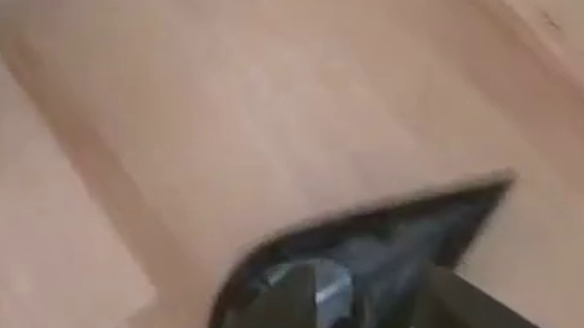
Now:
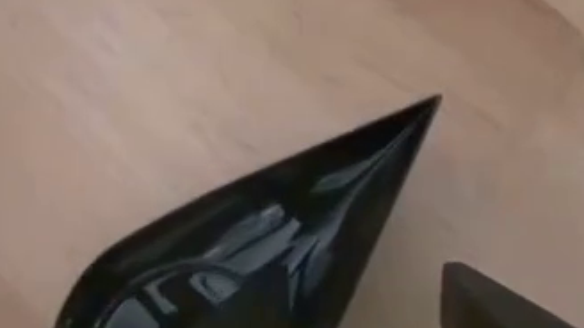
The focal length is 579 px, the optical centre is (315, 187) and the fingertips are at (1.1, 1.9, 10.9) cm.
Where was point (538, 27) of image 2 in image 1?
out of view
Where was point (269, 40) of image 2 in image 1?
[394, 105]
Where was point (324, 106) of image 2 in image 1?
[431, 160]
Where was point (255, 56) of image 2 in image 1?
[384, 116]
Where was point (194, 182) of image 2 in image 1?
[324, 196]
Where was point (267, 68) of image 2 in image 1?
[392, 126]
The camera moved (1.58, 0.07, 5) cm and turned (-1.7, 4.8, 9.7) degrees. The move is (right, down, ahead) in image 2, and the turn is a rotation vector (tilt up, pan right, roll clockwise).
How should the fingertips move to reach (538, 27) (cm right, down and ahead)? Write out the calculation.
Same point in image 1: out of view, so can't triangulate
Estimated depth: about 12.5 cm
Right of the camera = (x - centre x) * depth / focal length = (538 - 315) * 12.5 / 579 = 4.8 cm
Down from the camera = (y - centre y) * depth / focal length = (27 - 187) * 12.5 / 579 = -3.5 cm
Offset = (right, down, depth) - fingertips = (4.8, -3.5, 12.5) - (1.1, 1.9, 10.9) = (3.7, -5.4, 1.6) cm
Between the fingers? no
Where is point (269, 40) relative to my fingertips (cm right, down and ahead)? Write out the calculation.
Same point in image 1: (394, 105)
Lens distortion: small
With the camera's turn undone = (394, 105) rotated by (1.7, -4.8, -9.7) degrees = (329, 80)
Shift in x = 329 - 269 = 60 px
Pixels from centre = 329 - 315 = 14 px
Depth = (focal length * move right - pixels from centre * move ahead) / shift = (579 * 1.58 - 14 * 5) / 60 = (914.82 - 70) / 60 = 844.82 / 60 = 14.1 cm
Right of the camera = (x - centre x) * depth / focal length = (269 - 315) * 14.1 / 579 = -1.1 cm
Down from the camera = (y - centre y) * depth / focal length = (40 - 187) * 14.1 / 579 = -3.6 cm
Offset = (right, down, depth) - fingertips = (-1.1, -3.6, 14.1) - (1.1, 1.9, 10.9) = (-2.2, -5.5, 3.2) cm
Between the fingers? no
